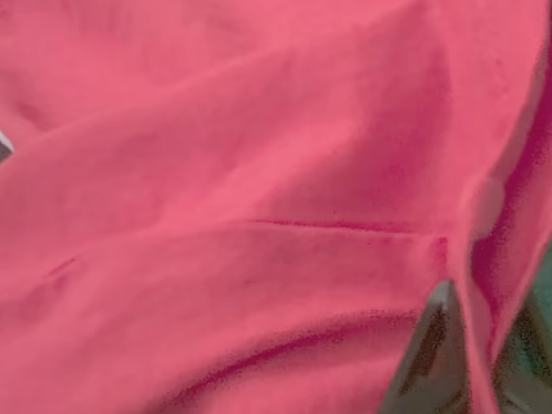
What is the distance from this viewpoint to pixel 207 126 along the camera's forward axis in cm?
12.8

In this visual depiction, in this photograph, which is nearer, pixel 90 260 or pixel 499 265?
pixel 499 265

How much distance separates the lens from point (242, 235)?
0.357 feet

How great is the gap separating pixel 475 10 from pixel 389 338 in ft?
0.195

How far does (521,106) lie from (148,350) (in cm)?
7.2

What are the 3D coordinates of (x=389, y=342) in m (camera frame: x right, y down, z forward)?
(0.016, 0.020, 0.095)

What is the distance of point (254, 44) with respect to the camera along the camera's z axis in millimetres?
155

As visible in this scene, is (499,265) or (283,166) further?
(283,166)

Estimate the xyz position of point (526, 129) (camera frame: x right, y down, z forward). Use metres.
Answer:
(0.039, -0.013, 0.095)

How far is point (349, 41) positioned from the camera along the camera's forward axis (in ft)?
0.378

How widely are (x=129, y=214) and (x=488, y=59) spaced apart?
7.4cm

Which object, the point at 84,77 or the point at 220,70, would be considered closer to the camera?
the point at 220,70

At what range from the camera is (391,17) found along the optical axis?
11.4 cm

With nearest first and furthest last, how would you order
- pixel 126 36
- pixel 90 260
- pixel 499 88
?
pixel 499 88, pixel 90 260, pixel 126 36

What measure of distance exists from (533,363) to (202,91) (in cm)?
8.1

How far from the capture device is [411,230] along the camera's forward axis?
4.05 inches

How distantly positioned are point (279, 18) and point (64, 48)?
0.074 meters

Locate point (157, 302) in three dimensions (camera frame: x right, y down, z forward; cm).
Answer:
(-1.9, 1.6, 11.4)

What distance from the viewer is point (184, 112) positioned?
13.1cm

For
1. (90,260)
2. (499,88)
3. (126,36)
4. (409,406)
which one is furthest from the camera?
(126,36)

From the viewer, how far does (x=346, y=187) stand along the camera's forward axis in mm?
108

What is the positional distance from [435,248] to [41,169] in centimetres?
8.6

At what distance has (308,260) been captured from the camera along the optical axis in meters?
0.104
